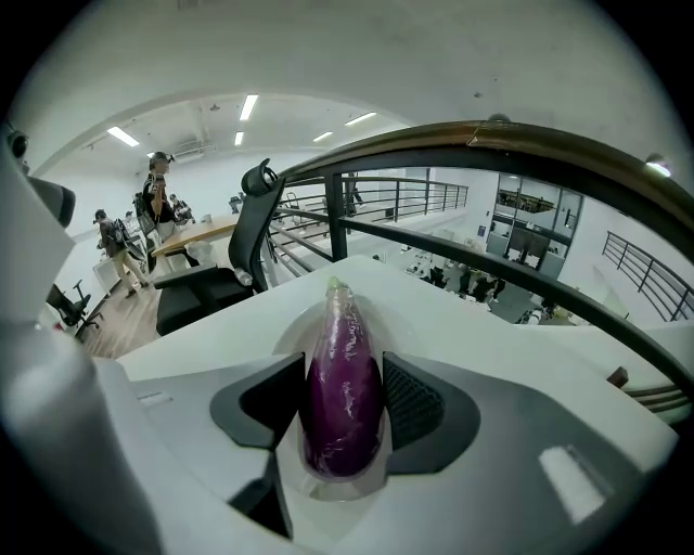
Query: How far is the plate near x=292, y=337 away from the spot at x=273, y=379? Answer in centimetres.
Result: 9.4
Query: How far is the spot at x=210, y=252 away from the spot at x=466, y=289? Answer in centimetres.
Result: 628.9
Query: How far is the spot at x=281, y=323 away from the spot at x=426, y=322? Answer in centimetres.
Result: 16.2
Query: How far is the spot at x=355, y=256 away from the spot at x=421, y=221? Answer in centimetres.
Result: 409.2
